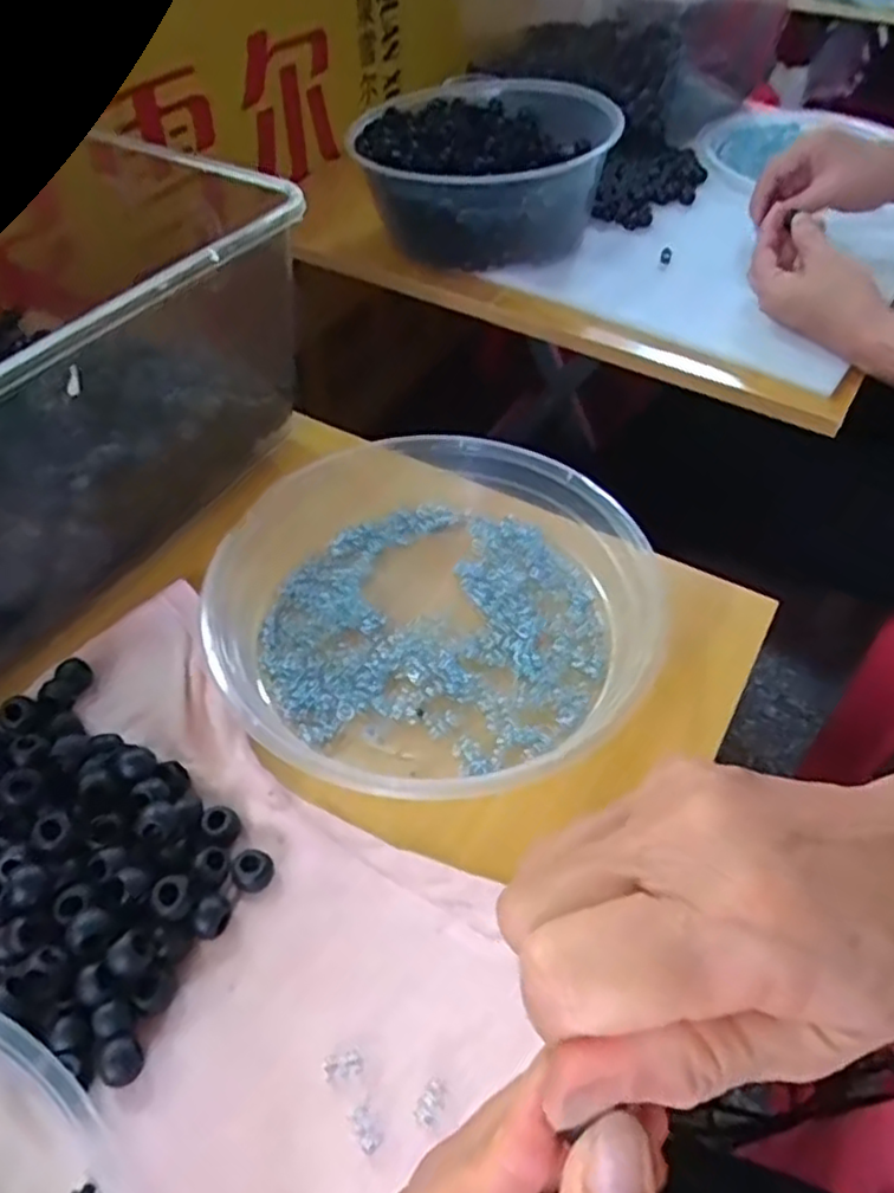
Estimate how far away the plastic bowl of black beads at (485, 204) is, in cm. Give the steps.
Endpoints: (346, 137), (620, 135)
True span ≈ 25.4 cm
Apparent span = √((620 - 346)² + (137 - 135)²) = 274 px
Focal length ≈ 780 px
Depth = focal length × true span / apparent span = 780 × 25.4 / 274 = 72.3 cm
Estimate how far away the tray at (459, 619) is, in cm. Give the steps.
Endpoints: (199, 616), (666, 616)
True span ≈ 22.4 cm
Apparent span = 666 - 199 = 467 px
Depth = focal length × true span / apparent span = 780 × 22.4 / 467 = 37.4 cm
